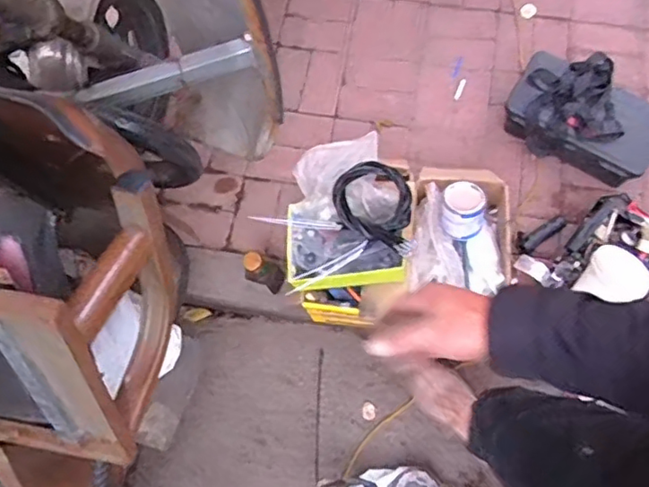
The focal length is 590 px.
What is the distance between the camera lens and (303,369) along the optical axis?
146.3cm

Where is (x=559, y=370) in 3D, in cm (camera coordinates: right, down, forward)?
(20.0, 10.7, 48.6)

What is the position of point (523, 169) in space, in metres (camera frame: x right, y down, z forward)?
(0.498, -0.183, 1.405)

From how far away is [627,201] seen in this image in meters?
1.323

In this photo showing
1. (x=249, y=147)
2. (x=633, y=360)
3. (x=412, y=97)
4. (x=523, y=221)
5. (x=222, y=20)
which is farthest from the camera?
(x=412, y=97)

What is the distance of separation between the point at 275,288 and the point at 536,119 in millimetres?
727

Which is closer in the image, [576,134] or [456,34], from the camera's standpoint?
[576,134]

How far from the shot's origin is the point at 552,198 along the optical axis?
139.8 cm

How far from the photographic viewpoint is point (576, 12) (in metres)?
1.558

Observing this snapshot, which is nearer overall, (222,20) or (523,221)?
(222,20)

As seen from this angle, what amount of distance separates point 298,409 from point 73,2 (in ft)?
3.267

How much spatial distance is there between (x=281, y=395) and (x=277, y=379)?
0.037 m

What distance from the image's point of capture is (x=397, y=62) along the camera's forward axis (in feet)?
5.199

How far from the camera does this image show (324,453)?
1395mm

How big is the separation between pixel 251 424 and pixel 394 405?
1.125 feet

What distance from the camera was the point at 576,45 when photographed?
1.548 metres

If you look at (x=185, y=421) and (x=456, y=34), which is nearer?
(x=185, y=421)

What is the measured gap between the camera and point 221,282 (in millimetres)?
1446

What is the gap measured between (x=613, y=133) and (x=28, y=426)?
122.7cm

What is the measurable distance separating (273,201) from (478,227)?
52.8 cm

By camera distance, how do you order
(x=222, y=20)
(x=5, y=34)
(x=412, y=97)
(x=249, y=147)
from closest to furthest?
1. (x=5, y=34)
2. (x=222, y=20)
3. (x=249, y=147)
4. (x=412, y=97)

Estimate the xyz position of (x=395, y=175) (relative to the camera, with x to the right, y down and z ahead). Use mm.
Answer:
(147, -138, 1161)

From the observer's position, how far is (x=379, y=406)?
4.704ft
